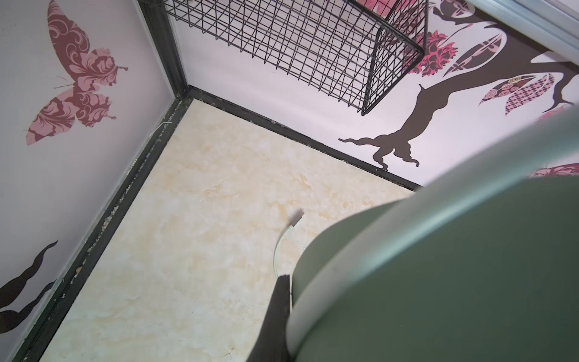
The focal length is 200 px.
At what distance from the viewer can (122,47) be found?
0.35 meters

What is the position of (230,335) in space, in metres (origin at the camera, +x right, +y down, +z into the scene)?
(-0.122, 0.299, 0.398)

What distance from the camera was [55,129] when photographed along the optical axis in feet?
0.98

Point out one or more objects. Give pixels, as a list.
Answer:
- black wire basket (298, 47)
- mint-green headphones (439, 250)

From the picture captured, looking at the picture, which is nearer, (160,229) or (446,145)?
(160,229)

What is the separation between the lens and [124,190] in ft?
1.49

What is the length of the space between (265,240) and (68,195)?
0.37 meters

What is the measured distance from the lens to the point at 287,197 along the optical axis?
0.52 metres

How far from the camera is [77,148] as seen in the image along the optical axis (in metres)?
0.34

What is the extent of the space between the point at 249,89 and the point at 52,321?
1.837 ft

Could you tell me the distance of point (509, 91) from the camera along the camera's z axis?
36.1 centimetres

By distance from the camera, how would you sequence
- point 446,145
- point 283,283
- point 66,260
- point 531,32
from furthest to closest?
1. point 446,145
2. point 66,260
3. point 531,32
4. point 283,283

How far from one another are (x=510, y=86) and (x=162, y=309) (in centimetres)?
73.7

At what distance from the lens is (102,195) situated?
1.411ft

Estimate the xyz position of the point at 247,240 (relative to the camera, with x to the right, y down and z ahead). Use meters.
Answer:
(-0.103, 0.145, 0.459)

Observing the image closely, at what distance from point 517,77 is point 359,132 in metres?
0.29

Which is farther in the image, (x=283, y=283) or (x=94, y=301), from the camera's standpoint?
(x=94, y=301)

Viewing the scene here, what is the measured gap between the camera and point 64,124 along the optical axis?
0.31m
